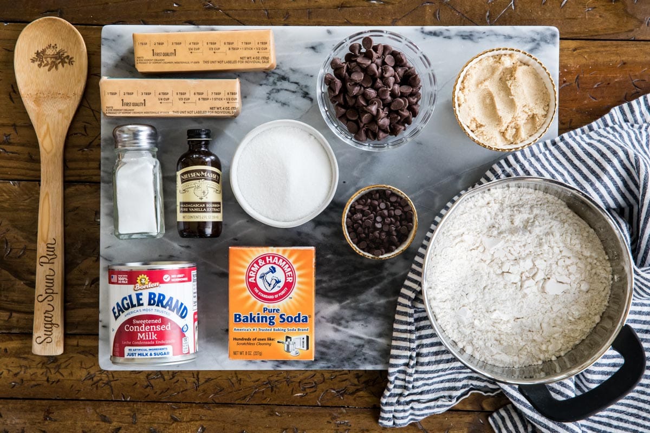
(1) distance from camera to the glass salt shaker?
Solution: Roughly 522 mm.
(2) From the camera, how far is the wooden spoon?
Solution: About 557 mm from the camera.
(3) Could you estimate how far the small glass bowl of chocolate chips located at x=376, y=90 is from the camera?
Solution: It's about 504 mm away.
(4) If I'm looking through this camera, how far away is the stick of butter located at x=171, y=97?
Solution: About 532 mm from the camera.
